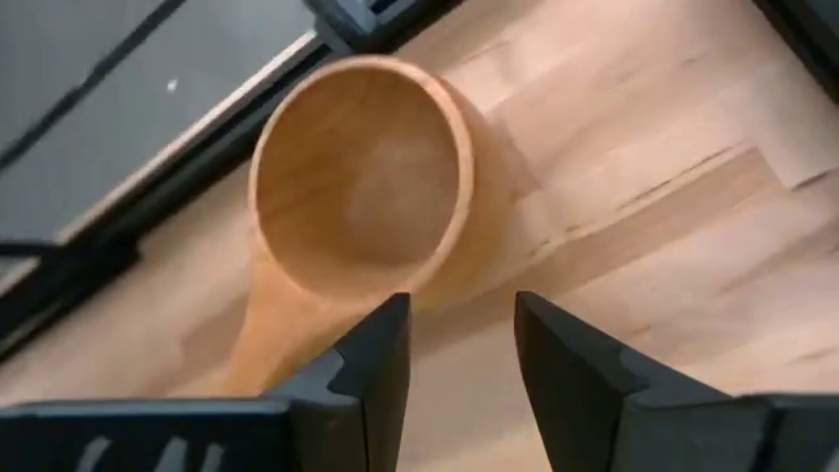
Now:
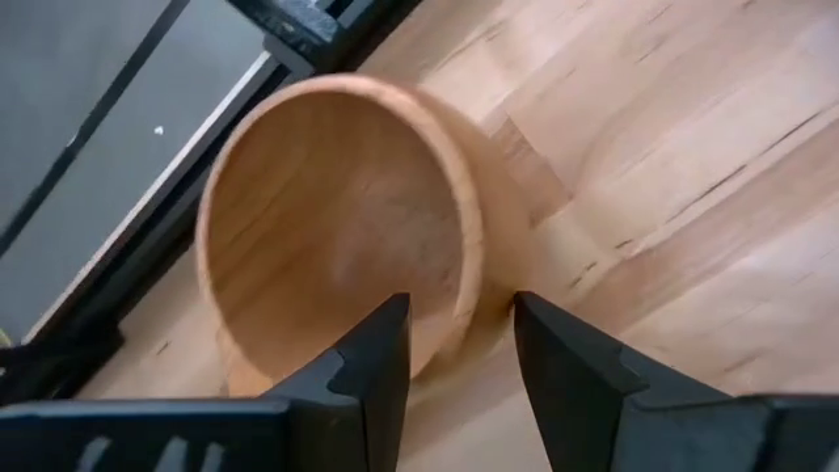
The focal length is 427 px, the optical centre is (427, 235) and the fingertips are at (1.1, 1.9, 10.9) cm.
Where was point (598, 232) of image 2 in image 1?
[555, 217]
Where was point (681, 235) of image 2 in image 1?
[614, 227]
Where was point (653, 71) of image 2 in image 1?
[614, 100]
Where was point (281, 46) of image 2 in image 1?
[327, 28]
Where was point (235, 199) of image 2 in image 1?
[283, 137]
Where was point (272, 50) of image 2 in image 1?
[319, 31]
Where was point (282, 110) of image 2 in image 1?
[343, 77]
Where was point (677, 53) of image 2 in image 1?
[634, 89]
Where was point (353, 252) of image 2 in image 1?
[367, 201]
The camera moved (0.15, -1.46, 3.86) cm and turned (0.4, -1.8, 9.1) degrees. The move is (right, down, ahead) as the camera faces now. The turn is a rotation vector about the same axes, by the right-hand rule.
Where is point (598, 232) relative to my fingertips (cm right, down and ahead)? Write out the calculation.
Match in image 1: (555, 217)
Lens distortion: small
With the camera's turn undone = (555, 217) rotated by (-0.4, 1.8, -9.1) degrees = (565, 199)
Disparity in x = 565 - 598 = -33 px
Pixels from centre = 565 - 427 = 138 px
Depth = (focal length × move right - pixels from centre × move ahead) / disparity = (427 × 0.15 - 138 × 3.86) / (-33) = (64.05 - 532.68) / (-33) = -468.63 / (-33) = 14.2 cm
Right of the camera = (x - centre x) × depth / focal length = (598 - 427) × 14.2 / 427 = 5.7 cm
Down from the camera = (y - centre y) × depth / focal length = (232 - 235) × 14.2 / 427 = -0.1 cm
Offset = (right, down, depth) - fingertips = (5.7, -0.1, 14.2) - (1.1, 1.9, 10.9) = (4.6, -2.0, 3.3) cm
Is that point where the fingertips would close? no
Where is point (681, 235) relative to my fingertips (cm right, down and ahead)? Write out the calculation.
Match in image 1: (614, 227)
Lens distortion: small
With the camera's turn undone = (614, 227) rotated by (-0.4, 1.8, -9.1) degrees = (627, 199)
Disparity in x = 627 - 681 = -54 px
Pixels from centre = 627 - 427 = 200 px
Depth = (focal length × move right - pixels from centre × move ahead) / disparity = (427 × 0.15 - 200 × 3.86) / (-54) = (64.05 - 772) / (-54) = -707.95 / (-54) = 13.1 cm
Right of the camera = (x - centre x) × depth / focal length = (681 - 427) × 13.1 / 427 = 7.8 cm
Down from the camera = (y - centre y) × depth / focal length = (235 - 235) × 13.1 / 427 = 0.0 cm
Offset = (right, down, depth) - fingertips = (7.8, 0.0, 13.1) - (1.1, 1.9, 10.9) = (6.7, -1.9, 2.2) cm
Is that point where the fingertips would close? no
